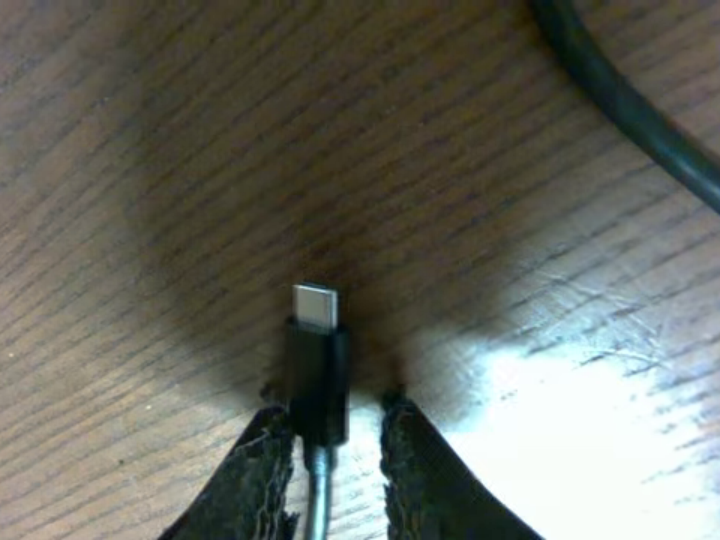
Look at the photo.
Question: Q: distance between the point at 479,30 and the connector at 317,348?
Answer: 5.8 centimetres

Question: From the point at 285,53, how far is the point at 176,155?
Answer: 2.5 centimetres

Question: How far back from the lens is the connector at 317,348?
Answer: 8.8 centimetres

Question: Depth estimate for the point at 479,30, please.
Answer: 7.1 centimetres

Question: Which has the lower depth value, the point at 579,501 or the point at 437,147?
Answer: The point at 437,147

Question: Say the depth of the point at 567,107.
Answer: 7.4 centimetres

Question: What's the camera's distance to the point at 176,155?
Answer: 8.1 centimetres

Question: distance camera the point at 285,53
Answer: 7.4 centimetres

